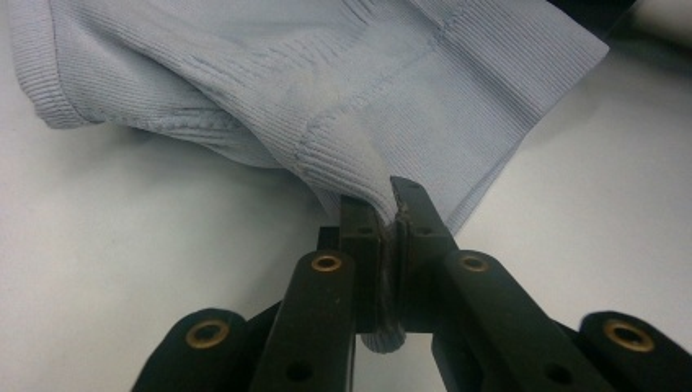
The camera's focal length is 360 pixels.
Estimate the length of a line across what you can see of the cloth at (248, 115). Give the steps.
Actual size ~ 18.6 cm
Edges: (39, 115), (542, 115)
Apparent size = 542 - 39 = 503 px
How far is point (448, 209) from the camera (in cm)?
13.0
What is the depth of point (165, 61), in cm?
10.6
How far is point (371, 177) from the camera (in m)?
0.097
